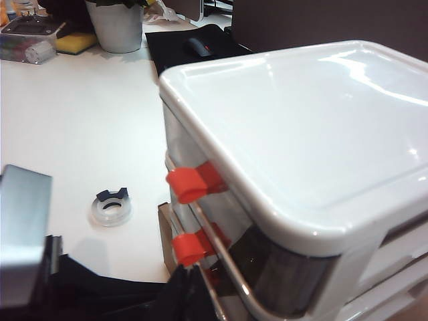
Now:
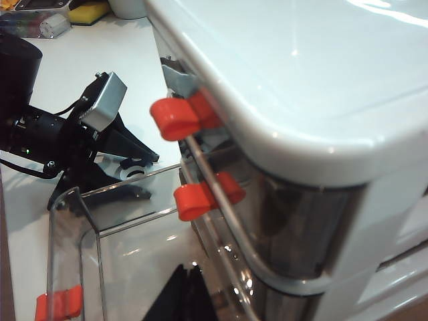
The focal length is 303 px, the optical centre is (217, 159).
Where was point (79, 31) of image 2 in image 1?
[64, 60]
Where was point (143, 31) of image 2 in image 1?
[128, 65]
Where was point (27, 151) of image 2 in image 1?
moved
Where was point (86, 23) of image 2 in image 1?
[72, 52]
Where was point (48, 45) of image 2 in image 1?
[31, 71]
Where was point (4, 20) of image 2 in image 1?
out of view
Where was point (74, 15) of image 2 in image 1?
[61, 44]
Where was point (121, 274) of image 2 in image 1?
hidden
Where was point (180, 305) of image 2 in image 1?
on the gripper
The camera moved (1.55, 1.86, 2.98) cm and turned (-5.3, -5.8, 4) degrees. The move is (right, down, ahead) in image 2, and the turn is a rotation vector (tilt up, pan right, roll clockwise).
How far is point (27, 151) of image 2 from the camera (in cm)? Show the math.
Match in image 1: it moved, so can't triangulate
Depth ~ 31.5 cm
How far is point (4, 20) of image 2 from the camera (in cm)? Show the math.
Match in image 1: out of view, so can't triangulate
Depth ~ 75.7 cm
